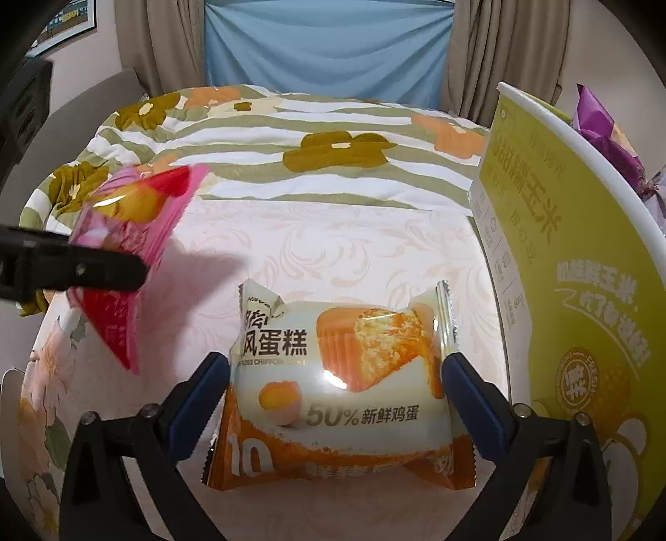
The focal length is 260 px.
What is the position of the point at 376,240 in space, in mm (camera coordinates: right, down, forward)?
(32, -32, 189)

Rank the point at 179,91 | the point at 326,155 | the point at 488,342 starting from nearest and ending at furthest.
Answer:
the point at 488,342 → the point at 326,155 → the point at 179,91

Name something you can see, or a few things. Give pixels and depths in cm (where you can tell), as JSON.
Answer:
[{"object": "striped flowered quilt", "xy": [316, 137], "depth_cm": 60.9}, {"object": "yellow-green cardboard box", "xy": [583, 291]}, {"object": "pale patterned sheet", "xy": [333, 250], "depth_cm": 18.4}]

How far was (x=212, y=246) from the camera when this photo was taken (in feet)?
0.614

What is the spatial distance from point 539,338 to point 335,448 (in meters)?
0.112

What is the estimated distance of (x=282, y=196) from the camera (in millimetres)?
481

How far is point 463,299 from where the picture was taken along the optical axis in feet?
0.530

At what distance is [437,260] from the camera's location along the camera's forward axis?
7.04 inches

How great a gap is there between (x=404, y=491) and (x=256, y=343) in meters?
0.110

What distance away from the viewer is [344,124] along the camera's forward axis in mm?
645

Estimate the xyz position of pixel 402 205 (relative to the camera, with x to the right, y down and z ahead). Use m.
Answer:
(0.135, -0.152, 0.474)

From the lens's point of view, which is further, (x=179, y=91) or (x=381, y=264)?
(x=179, y=91)

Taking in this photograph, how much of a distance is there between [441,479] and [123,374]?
20.6 centimetres

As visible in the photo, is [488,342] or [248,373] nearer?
[248,373]

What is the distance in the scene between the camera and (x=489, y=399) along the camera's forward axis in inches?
2.65

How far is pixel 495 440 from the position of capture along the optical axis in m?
0.055

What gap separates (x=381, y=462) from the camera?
0.271 feet

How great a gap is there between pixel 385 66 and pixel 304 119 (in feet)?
2.091
